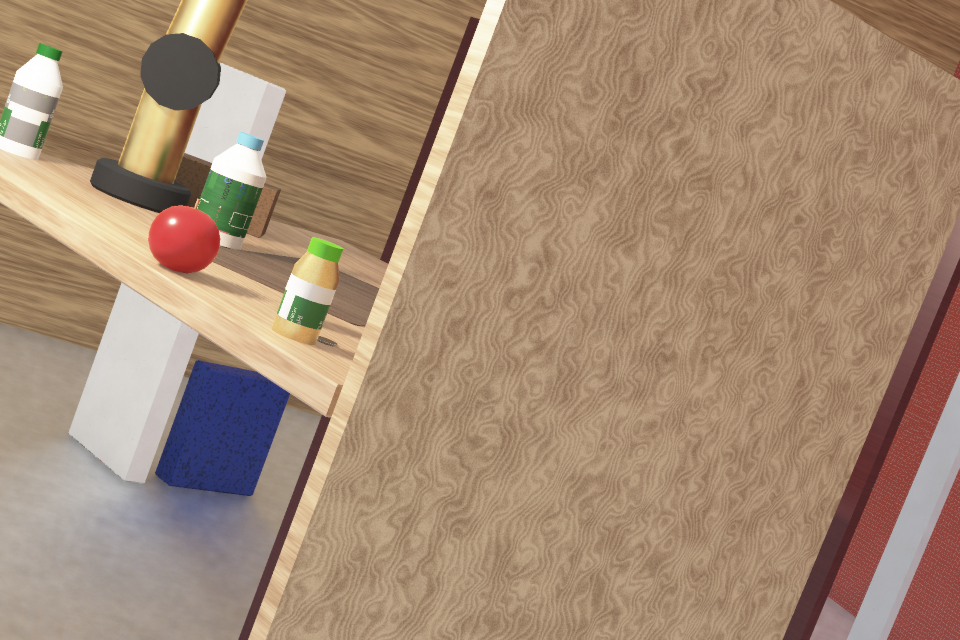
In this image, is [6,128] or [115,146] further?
[115,146]

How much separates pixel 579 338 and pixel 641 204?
5.12 inches

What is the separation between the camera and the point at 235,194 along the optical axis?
5.952ft

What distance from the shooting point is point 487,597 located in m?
1.414

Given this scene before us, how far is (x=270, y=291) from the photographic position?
1.625 meters

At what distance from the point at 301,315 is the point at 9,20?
3150 millimetres

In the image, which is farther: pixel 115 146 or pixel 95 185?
pixel 115 146

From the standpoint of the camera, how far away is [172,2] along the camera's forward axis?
14.256 ft

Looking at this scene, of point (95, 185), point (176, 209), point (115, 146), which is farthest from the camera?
point (115, 146)

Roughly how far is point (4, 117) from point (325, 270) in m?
0.751

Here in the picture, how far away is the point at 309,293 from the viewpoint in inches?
54.57

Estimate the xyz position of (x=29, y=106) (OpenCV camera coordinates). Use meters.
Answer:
(-0.560, -0.266, 1.938)

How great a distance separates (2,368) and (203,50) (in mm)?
2267

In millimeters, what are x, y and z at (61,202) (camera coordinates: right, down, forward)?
(-454, -127, 1689)

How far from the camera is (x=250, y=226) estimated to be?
2.041 metres

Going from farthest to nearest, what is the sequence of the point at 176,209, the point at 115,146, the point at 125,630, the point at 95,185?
the point at 115,146 → the point at 125,630 → the point at 95,185 → the point at 176,209

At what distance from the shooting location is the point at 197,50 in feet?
6.170

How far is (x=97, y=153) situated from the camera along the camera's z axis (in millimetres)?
4376

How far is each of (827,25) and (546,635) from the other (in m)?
0.634

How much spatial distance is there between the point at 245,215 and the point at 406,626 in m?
0.648

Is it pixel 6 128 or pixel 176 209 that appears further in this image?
pixel 6 128

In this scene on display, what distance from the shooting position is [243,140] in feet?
5.985

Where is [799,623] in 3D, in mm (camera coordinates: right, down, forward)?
(380, 361, 1854)
